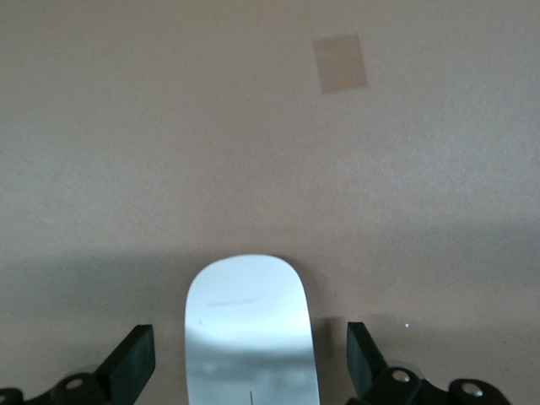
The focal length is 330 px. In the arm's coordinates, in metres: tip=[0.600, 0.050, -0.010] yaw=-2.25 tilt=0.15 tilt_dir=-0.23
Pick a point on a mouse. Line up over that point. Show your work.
Mouse: at (250, 333)
Going straight down, the gripper lands at: (252, 329)
Gap right in the picture ≈ 0.002 m
Gap up in the picture ≈ 0.004 m
Picture right, in the arm's axes = (cos(yaw), sin(yaw)) = (cos(-2.25), sin(-2.25)) = (-0.628, -0.778)
Picture up, in the arm's axes = (-sin(yaw), cos(yaw)) = (0.778, -0.628)
Move = gap right × picture right + gap up × picture up = 0.002 × (-0.628, -0.778) + 0.004 × (0.778, -0.628) = (0.002, -0.004) m
Goal = tip + move = (0.600, 0.050) + (0.002, -0.004) = (0.602, 0.046) m
Distance to move = √(0.002² + (-0.004)²) = 0.004 m
Lined up before the move (within 0.02 m)? 0.004 < 0.02, so yes
